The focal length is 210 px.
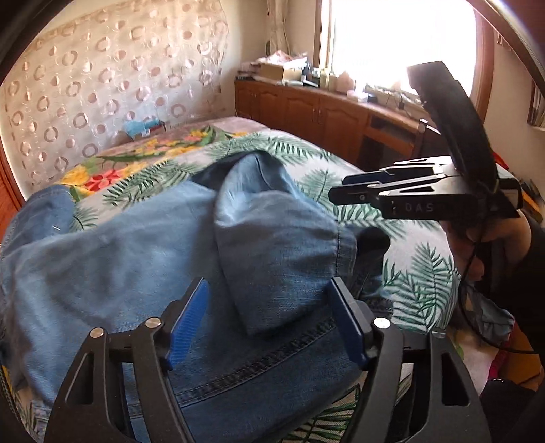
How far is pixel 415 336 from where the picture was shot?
0.216ft

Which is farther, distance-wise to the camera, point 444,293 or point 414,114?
point 414,114

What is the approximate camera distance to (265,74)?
147.7cm

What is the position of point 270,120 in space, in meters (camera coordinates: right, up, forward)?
(0.027, 0.952, 1.674)

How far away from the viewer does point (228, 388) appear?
0.327 feet

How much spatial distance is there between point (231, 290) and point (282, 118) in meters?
1.728

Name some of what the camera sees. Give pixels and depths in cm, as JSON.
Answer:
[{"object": "faded blue denim pants", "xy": [143, 266], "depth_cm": 13.6}]

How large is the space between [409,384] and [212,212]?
24.3cm

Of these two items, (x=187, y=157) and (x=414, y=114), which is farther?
(x=414, y=114)

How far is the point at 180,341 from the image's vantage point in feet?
0.228

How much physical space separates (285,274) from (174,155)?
101.4cm

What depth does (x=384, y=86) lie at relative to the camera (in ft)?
3.770

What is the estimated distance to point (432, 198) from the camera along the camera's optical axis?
0.378 feet

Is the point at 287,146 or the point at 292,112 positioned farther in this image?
the point at 292,112

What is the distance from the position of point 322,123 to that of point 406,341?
1.533 meters

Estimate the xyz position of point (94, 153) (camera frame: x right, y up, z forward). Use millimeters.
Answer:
(-1507, 665, 1284)

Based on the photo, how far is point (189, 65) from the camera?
1.359 m

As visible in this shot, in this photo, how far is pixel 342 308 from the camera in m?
0.091
